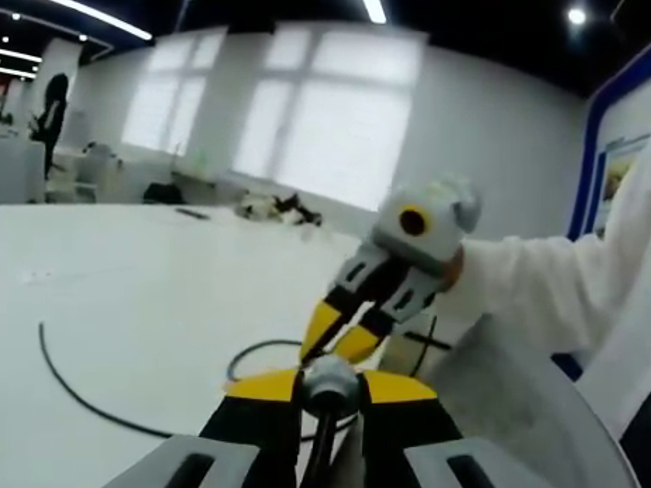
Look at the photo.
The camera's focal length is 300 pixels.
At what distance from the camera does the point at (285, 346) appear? 51.9 cm.
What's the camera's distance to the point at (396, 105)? 228.2 cm.
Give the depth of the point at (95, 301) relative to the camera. 41.3 cm.
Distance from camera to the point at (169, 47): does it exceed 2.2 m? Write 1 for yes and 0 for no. 1
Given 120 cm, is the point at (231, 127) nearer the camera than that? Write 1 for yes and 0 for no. 0
